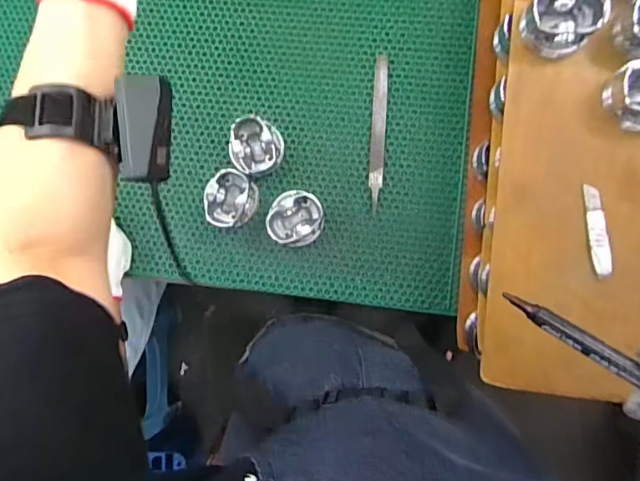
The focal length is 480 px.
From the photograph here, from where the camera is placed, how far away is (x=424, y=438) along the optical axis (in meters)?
0.308

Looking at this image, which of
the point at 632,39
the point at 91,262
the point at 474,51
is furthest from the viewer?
the point at 474,51

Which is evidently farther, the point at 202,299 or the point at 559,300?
the point at 202,299

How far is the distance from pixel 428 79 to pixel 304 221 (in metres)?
0.283

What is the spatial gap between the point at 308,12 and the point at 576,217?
1.566ft

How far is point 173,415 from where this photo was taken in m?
1.342

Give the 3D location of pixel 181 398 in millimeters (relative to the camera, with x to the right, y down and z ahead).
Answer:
(-395, 447, 1361)

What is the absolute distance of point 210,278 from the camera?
0.724m

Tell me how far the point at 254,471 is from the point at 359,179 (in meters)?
0.508

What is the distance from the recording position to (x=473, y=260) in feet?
2.273

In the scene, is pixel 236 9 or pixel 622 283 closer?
pixel 622 283

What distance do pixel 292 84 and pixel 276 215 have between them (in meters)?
0.205

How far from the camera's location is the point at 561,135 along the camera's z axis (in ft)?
1.981

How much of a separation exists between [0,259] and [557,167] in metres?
0.592

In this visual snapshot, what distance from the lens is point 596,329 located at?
0.602m

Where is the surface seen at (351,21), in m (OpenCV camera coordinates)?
(0.047, -0.335, 0.719)

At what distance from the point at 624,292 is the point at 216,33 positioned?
0.666 meters

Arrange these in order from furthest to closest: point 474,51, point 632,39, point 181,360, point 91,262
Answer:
1. point 181,360
2. point 474,51
3. point 632,39
4. point 91,262

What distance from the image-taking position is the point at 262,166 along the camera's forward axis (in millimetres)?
704

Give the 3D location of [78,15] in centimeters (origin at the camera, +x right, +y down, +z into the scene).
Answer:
(-16.1, -15.0, 30.5)

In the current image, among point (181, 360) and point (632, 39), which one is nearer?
point (632, 39)

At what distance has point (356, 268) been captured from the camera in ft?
2.348

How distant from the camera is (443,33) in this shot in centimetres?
71.5
